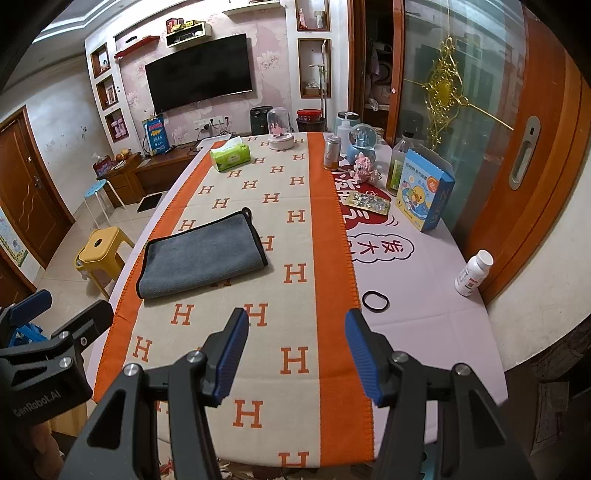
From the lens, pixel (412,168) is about 47 centimeters away.
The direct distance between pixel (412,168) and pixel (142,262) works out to 72 centimeters.
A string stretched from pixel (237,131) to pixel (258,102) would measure 38 centimeters.
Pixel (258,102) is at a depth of 186 centimeters.
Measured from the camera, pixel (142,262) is 49 centimeters away.
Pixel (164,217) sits 60 centimeters from the camera.
